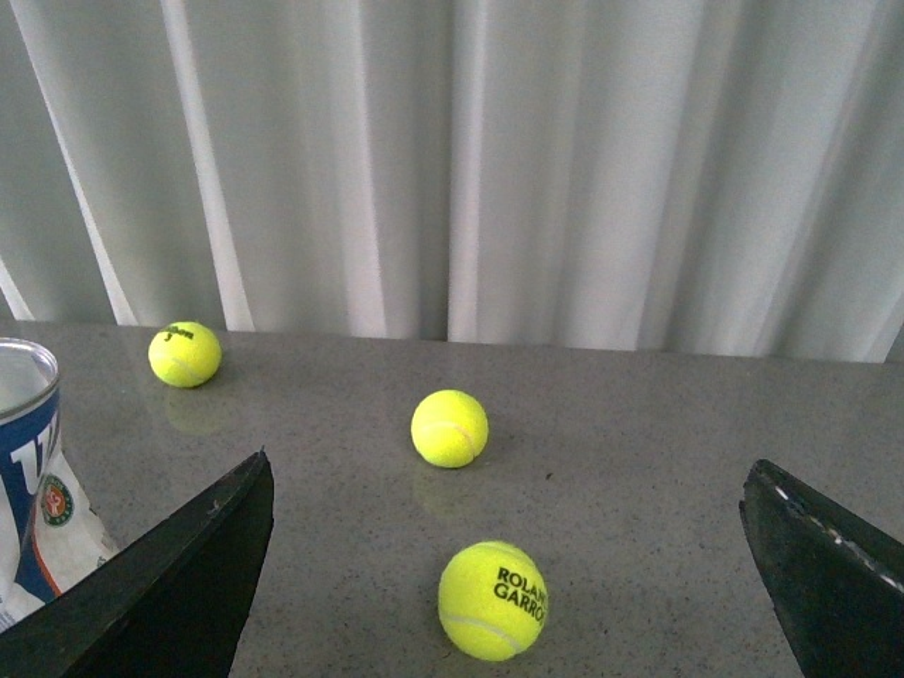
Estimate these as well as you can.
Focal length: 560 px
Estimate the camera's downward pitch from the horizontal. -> 29°.
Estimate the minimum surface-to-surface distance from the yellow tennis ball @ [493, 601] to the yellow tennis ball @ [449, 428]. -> 125 millimetres.
